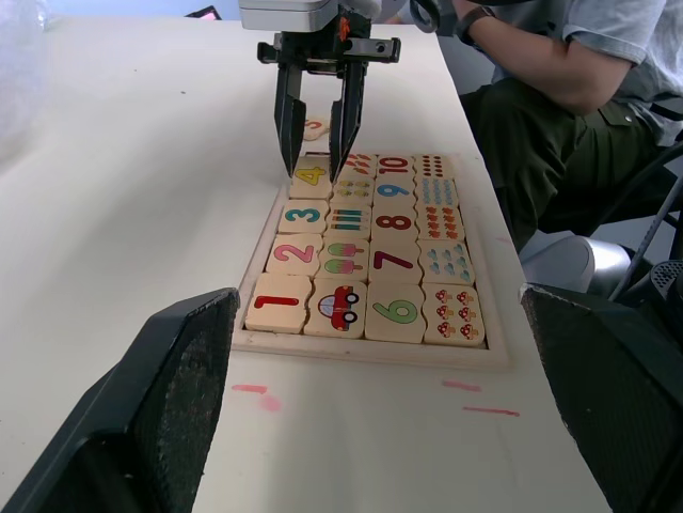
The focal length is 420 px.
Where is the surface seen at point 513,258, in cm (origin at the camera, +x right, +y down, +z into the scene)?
(10.1, 0.1, 24.5)

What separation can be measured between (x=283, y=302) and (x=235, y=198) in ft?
0.37

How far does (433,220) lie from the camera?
26.2 cm

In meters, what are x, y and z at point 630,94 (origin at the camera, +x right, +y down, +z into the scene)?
(0.554, -0.312, 0.792)

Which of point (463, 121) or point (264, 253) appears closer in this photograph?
point (264, 253)

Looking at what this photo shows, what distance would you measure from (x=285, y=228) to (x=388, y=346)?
0.340ft

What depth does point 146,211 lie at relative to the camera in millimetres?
274

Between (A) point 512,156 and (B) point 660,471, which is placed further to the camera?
(A) point 512,156

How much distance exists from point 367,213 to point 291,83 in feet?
0.36

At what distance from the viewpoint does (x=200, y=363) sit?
0.08 metres

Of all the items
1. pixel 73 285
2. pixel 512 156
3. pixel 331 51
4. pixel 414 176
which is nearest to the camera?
pixel 73 285

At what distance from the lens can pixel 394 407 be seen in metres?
0.17

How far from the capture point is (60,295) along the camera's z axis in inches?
8.38

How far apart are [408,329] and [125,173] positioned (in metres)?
0.24

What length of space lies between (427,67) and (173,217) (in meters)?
0.41

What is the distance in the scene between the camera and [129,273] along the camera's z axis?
0.23 metres

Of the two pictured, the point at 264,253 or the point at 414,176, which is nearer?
the point at 264,253

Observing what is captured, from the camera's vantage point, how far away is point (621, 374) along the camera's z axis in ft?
0.22

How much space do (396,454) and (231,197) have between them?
0.20 meters

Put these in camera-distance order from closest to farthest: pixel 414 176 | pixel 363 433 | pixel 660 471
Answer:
pixel 660 471
pixel 363 433
pixel 414 176

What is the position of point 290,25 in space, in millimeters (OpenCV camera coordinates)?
(-27, -120, 215)

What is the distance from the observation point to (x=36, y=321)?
0.20 metres

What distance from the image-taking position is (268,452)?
154mm
